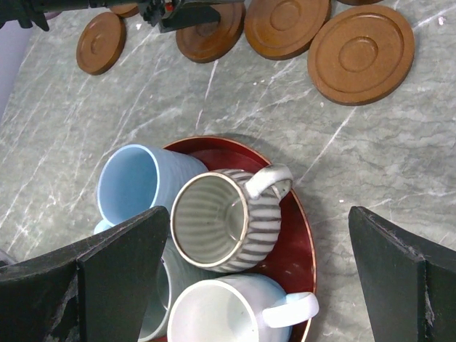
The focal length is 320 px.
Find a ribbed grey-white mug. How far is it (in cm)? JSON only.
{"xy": [226, 212], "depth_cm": 34.6}
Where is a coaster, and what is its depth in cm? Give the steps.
Pixel: (361, 51)
Edges: (308, 55), (413, 55)
Span in the image = 413 - 308 = 105 px
Actual span ~ 10.8 cm
Depth = focal length * actual span / span in the image = 320 * 10.8 / 105 = 32.9 cm
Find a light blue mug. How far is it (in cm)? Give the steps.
Pixel: (147, 172)
Edges: (97, 193), (202, 162)
Span in the image = sqrt((202 - 97)**2 + (193 - 162)**2) = 109 px
Actual span ~ 11.7 cm
Depth = focal length * actual span / span in the image = 320 * 11.7 / 109 = 34.3 cm
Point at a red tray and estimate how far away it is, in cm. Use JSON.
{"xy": [288, 265], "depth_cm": 32.6}
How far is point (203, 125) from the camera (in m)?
0.41
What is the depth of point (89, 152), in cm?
50.1
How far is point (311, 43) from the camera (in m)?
0.35
